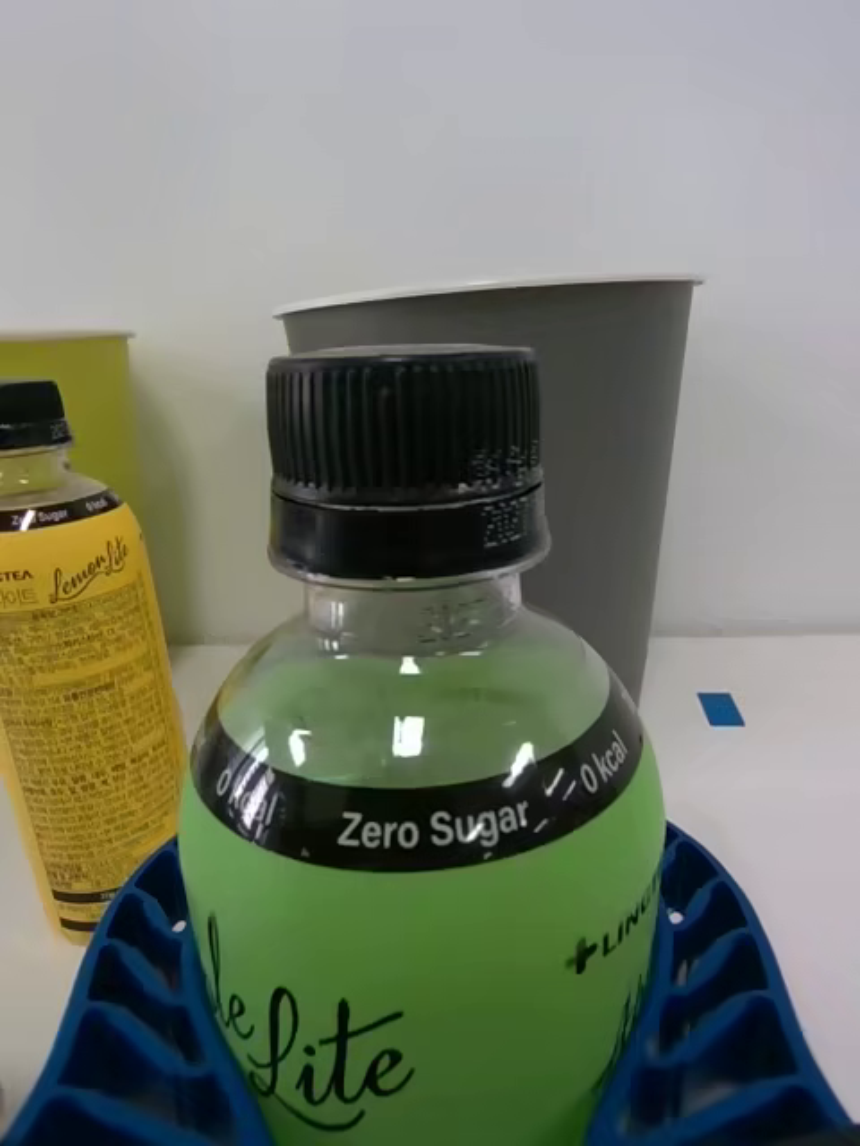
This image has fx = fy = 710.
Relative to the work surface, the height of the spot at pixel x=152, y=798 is 5.8 cm.
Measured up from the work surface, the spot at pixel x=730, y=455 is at 12.7 cm.
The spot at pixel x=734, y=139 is 30.8 cm above the work surface.
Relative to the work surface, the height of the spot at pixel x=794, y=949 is 0.0 cm.
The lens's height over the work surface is 21.1 cm.
